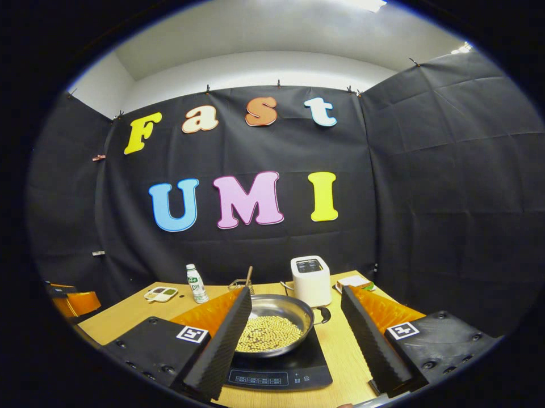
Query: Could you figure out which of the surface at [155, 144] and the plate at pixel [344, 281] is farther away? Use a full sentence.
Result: As for the surface at [155, 144] and the plate at pixel [344, 281], the farther away is the surface at [155, 144].
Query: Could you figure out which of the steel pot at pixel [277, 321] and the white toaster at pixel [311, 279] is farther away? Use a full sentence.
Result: As for the steel pot at pixel [277, 321] and the white toaster at pixel [311, 279], the farther away is the white toaster.
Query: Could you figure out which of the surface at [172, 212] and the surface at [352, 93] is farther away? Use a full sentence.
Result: As for the surface at [172, 212] and the surface at [352, 93], the farther away is the surface at [352, 93].
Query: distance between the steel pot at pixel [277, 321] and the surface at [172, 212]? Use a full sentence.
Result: The 3D distance between the steel pot at pixel [277, 321] and the surface at [172, 212] comes to 0.863 m.
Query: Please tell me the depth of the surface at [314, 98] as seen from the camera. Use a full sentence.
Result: In this image, the depth of the surface at [314, 98] is roughly 1.125 m.
